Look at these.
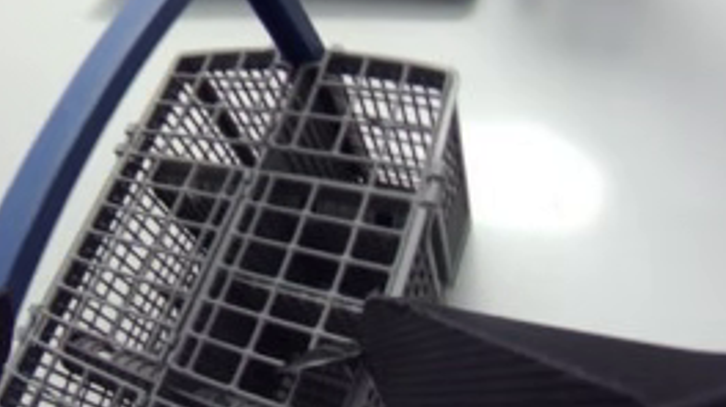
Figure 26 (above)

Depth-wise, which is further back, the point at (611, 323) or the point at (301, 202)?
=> the point at (611, 323)
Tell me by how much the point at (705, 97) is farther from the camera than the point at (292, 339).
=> 12.9 cm
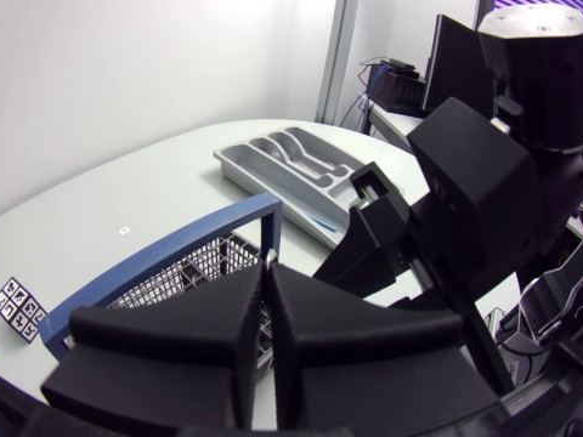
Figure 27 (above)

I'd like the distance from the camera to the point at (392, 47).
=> 170.9 cm
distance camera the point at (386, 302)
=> 41.1 cm
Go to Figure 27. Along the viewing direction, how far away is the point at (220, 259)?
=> 28.2 cm
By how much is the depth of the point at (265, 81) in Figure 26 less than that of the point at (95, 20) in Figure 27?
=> 7.4 cm
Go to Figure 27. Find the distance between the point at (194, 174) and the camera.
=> 58.9 cm
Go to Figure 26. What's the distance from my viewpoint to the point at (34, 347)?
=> 23.4 cm
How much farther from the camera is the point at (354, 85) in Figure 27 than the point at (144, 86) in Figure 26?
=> 101.4 cm
